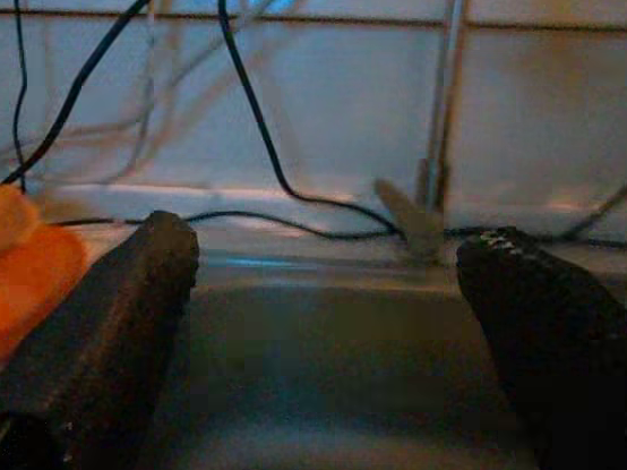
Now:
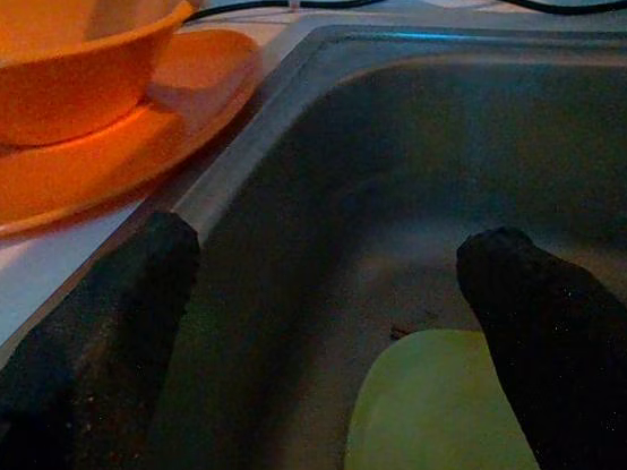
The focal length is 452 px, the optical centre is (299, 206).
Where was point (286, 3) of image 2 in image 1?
[112, 221]
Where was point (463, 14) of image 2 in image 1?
[262, 235]
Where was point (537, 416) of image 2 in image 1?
on the gripper
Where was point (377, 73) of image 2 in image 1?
hidden
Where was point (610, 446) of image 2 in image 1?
on the gripper
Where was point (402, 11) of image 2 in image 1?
[213, 232]
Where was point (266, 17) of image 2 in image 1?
[95, 231]
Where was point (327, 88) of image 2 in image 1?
hidden
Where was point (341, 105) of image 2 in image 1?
hidden
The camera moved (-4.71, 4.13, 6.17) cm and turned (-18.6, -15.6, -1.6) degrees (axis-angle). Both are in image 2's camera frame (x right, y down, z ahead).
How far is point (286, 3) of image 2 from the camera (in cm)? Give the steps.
In image 1: (112, 221)
Lens distortion: small
Corrected for the turn = (112, 221) rotated by (18.6, 15.6, 1.6) degrees = (242, 70)
Shift in y = 70 − 3 = 67 px
Pixels from centre = 70 − 206 = -136 px
Depth = (focal length × move down − pixels from centre × move ahead) ÷ shift = (452 × 4.13 − (-136) × 6.17) ÷ 67 = (1866.76 − (-839.12)) ÷ 67 = 2705.88 ÷ 67 = 40.4 cm
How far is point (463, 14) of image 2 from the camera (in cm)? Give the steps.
In image 1: (262, 235)
Lens distortion: small
Corrected for the turn = (262, 235) rotated by (18.6, 15.6, 1.6) degrees = (389, 85)
Shift in x = 389 − 463 = -74 px
Pixels from centre = 389 − 299 = 90 px
Depth = (focal length × move right − pixels from centre × move ahead) ÷ shift = (452 × (-4.71) − 90 × 6.17) ÷ (-74) = (-2128.92 − 555.3) ÷ (-74) = -2684.22 ÷ (-74) = 36.3 cm
